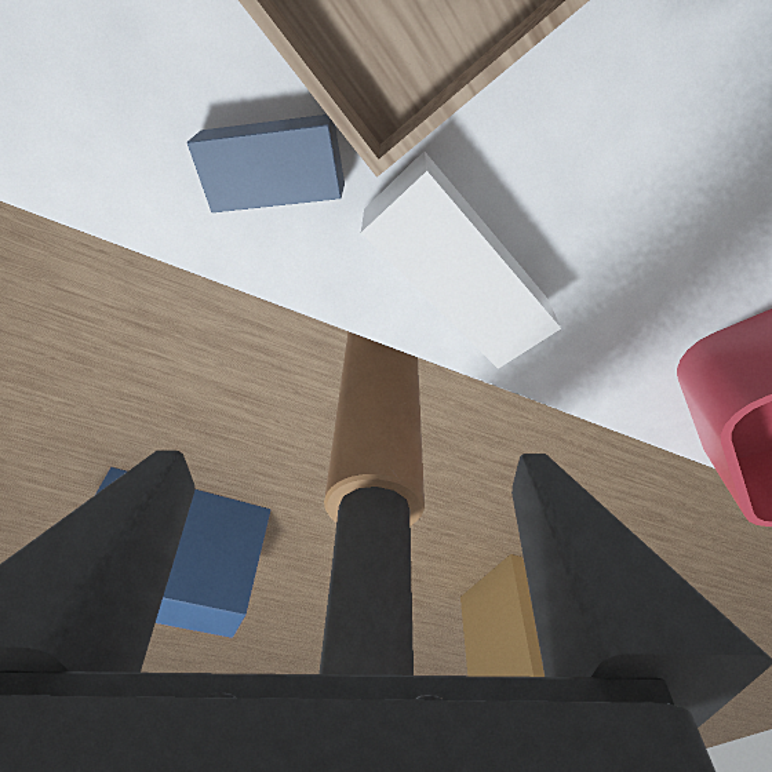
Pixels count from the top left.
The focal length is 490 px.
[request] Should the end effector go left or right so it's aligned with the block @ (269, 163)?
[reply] Left.
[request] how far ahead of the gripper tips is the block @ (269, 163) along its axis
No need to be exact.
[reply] 17 centimetres.
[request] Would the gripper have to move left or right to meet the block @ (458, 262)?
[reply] Right.
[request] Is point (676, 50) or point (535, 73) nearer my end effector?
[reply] Point (535, 73).
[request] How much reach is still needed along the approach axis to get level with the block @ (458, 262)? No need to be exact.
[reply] 16 centimetres.
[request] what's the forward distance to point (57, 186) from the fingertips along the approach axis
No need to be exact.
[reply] 19 centimetres.
